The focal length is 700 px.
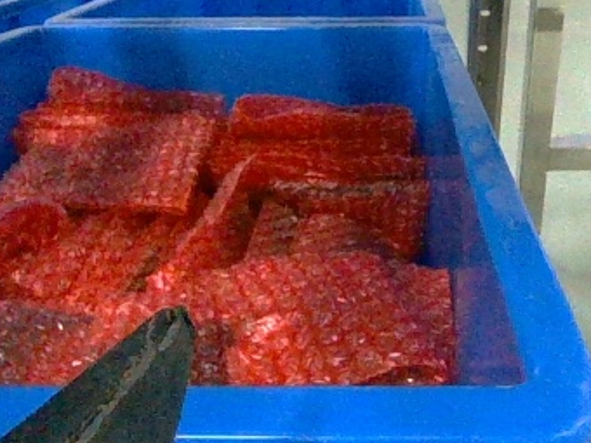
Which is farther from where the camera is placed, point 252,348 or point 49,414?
point 252,348

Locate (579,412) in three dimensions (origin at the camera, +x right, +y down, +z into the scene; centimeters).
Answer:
(6.1, 4.2, 14.7)

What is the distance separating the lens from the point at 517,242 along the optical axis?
21.5cm

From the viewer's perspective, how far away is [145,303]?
34.2 cm

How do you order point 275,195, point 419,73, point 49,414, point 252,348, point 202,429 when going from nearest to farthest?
point 49,414 < point 202,429 < point 252,348 < point 275,195 < point 419,73

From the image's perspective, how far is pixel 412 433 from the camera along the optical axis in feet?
0.480

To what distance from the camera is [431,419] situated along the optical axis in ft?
0.488

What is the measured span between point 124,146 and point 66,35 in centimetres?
15.1

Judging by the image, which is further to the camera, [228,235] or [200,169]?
[200,169]

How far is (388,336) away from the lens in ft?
0.917

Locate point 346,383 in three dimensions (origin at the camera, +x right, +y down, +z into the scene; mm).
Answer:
(19, 59, 261)

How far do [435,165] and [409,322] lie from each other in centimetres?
16.3

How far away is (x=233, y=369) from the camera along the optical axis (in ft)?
0.951

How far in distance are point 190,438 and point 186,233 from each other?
0.274 metres

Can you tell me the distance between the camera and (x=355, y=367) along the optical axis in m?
0.265

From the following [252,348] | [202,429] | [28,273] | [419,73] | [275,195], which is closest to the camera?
[202,429]

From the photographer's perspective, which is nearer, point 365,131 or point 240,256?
point 240,256

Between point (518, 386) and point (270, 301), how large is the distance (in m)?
0.164

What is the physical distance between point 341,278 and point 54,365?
12.2 centimetres

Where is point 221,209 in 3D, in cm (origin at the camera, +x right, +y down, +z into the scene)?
(-4.2, -0.8, 42.3)

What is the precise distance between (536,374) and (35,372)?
0.213 metres

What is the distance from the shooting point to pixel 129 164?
487 mm

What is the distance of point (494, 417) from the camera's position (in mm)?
148
